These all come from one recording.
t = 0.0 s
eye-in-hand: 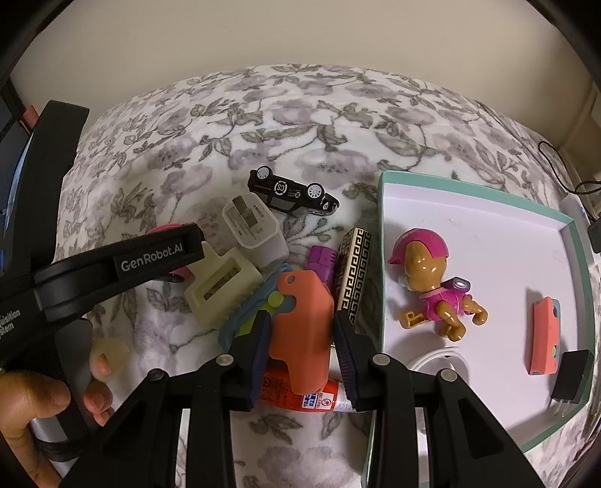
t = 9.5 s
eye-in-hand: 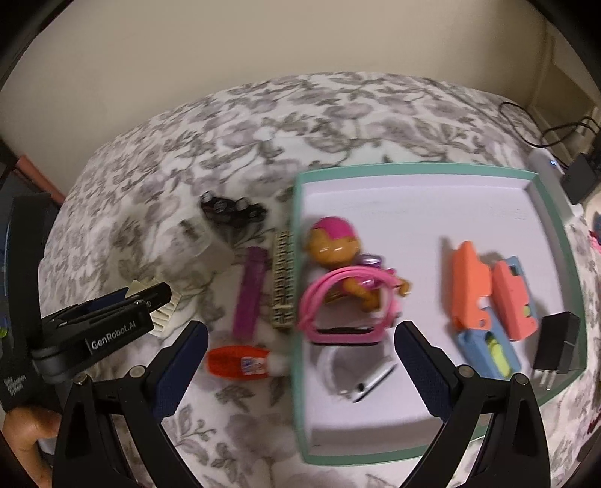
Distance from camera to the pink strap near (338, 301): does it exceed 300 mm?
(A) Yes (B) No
(B) No
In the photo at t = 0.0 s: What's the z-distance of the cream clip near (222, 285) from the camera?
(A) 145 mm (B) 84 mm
(A) 145 mm
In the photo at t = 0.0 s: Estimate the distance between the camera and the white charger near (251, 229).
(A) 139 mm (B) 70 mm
(A) 139 mm
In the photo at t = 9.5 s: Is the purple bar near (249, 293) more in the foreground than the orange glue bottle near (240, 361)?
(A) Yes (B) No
(B) No
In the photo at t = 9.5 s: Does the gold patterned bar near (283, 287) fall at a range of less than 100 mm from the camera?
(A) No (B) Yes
(A) No
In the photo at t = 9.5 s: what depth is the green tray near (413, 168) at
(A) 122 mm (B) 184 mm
(B) 184 mm
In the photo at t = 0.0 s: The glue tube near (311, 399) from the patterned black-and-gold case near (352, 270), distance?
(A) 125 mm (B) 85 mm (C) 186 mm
(B) 85 mm
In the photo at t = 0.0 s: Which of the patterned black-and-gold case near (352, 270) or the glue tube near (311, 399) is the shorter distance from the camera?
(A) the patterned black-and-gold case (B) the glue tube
(B) the glue tube
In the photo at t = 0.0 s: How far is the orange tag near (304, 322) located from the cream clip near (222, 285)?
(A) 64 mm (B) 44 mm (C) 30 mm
(A) 64 mm
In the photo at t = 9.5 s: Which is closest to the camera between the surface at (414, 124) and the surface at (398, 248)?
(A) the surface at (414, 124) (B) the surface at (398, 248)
(B) the surface at (398, 248)
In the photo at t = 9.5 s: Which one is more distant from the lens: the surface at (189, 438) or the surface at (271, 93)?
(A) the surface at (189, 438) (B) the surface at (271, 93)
(B) the surface at (271, 93)
